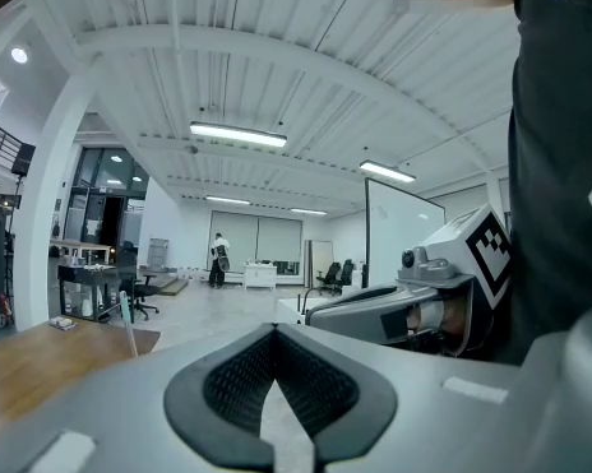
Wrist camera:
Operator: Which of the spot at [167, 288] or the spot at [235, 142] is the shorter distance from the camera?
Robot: Pretty sure it's the spot at [235, 142].
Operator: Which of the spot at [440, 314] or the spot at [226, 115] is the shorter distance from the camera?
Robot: Pretty sure it's the spot at [440, 314].
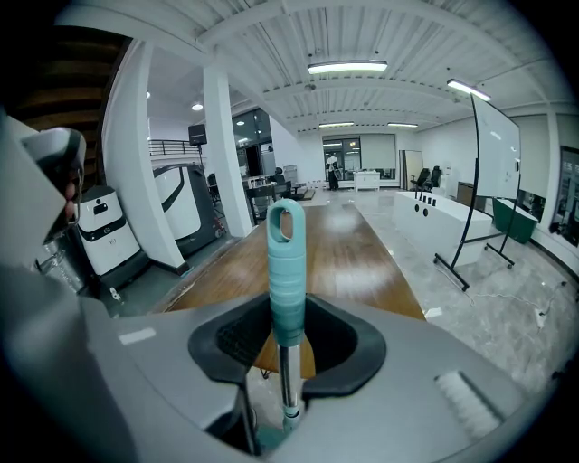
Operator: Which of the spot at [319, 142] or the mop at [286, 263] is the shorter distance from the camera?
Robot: Pretty sure it's the mop at [286, 263].
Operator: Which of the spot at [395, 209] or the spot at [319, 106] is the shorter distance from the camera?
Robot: Pretty sure it's the spot at [395, 209].
